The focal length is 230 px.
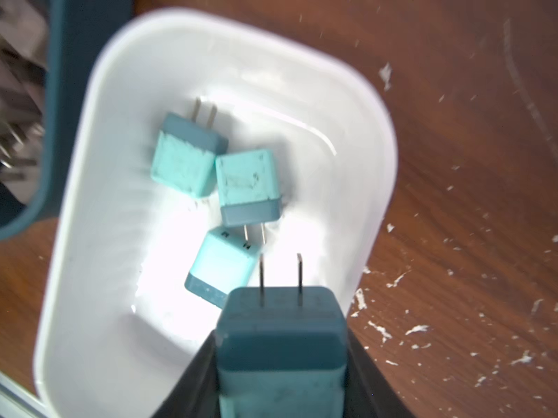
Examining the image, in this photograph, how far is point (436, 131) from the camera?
0.182 metres

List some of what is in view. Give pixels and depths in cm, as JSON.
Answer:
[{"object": "white storage box", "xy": [73, 216], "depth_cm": 13.1}, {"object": "teal plug", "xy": [281, 325], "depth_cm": 7.2}]

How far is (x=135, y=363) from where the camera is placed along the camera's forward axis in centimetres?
19.5

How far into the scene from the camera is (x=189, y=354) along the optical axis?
0.204 m

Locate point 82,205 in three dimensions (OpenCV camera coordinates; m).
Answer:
(-0.118, -0.002, 0.134)

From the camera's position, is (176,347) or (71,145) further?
(176,347)

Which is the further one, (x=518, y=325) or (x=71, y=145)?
(x=518, y=325)

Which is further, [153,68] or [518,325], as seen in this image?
[518,325]

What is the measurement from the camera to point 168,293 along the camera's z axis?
0.660ft

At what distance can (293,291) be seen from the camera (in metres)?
0.088

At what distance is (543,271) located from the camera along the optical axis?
189mm

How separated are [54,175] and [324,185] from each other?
0.175 meters

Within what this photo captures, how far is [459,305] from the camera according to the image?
0.194 meters

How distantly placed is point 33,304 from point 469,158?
399mm

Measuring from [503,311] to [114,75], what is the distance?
1.017 feet

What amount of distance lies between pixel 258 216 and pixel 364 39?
0.474 ft

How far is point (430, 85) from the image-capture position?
0.587ft

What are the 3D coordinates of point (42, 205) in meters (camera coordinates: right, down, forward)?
(-0.139, -0.002, 0.130)
